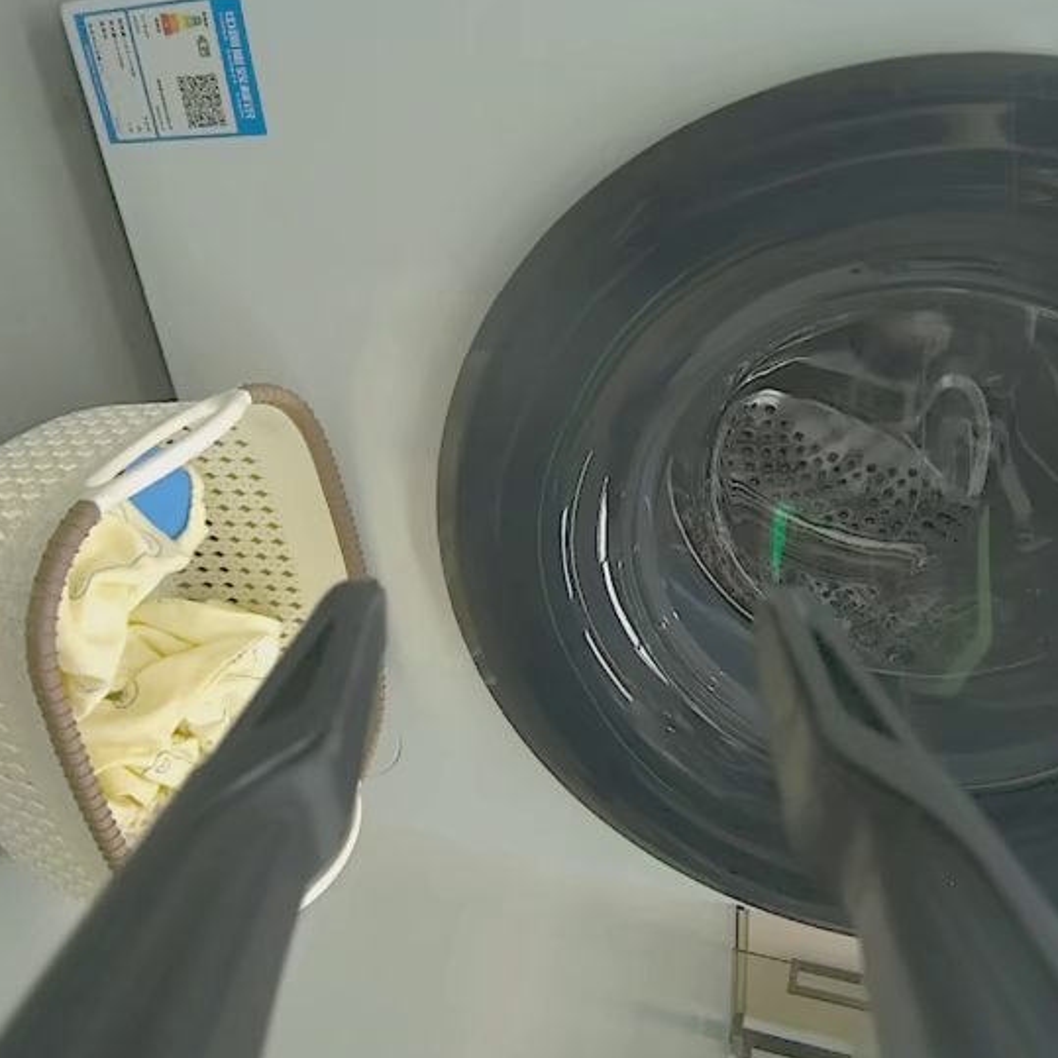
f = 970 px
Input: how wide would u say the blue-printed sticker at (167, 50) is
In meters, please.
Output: Roughly 0.064 meters.
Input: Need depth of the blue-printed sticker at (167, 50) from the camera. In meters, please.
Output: Roughly 0.474 meters.
